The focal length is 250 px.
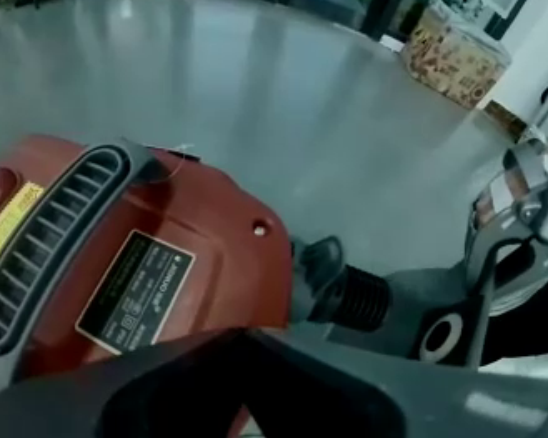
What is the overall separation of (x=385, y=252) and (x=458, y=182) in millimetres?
512

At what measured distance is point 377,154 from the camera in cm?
81.1

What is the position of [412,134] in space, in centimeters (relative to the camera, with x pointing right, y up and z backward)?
(55.8, 32.9, -92.5)

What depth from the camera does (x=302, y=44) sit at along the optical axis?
3.758 feet

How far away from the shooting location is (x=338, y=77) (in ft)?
3.35

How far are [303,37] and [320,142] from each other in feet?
2.83

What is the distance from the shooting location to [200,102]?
77.2cm

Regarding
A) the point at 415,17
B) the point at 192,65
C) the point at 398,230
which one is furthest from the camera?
the point at 415,17

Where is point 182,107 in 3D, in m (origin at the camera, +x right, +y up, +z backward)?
(-0.298, 0.373, -0.747)

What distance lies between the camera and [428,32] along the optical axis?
1124mm

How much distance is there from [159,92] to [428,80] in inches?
56.65

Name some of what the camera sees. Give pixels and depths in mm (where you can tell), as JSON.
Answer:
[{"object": "red lid", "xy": [102, 268]}, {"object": "cardboard box", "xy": [452, 59], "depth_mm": 1120}]

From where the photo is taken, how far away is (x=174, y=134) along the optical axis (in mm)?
682

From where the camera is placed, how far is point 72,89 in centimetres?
69.3

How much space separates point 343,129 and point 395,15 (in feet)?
4.25

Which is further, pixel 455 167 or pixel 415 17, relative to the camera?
pixel 415 17

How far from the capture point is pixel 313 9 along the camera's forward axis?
143.9 cm
